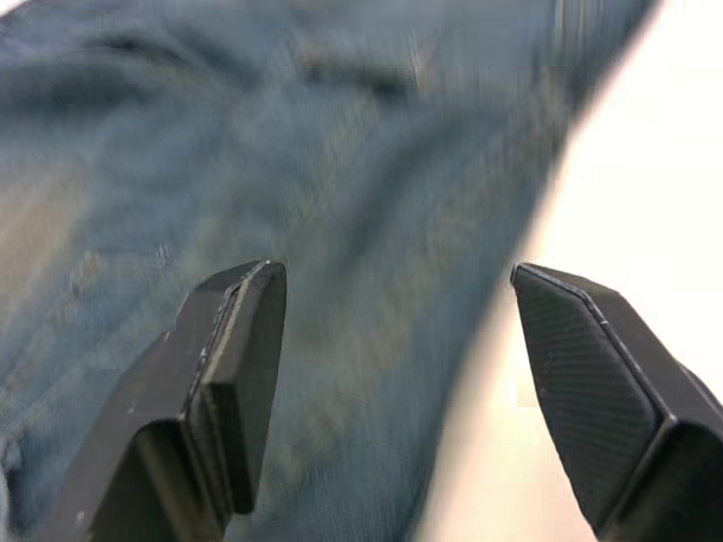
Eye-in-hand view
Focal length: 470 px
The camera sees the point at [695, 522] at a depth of 0.054 metres.
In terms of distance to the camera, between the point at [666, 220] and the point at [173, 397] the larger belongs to the point at [666, 220].
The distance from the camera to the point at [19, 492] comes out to 0.149 metres.
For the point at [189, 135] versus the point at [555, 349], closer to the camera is the point at [555, 349].
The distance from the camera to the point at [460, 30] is 0.197 metres.
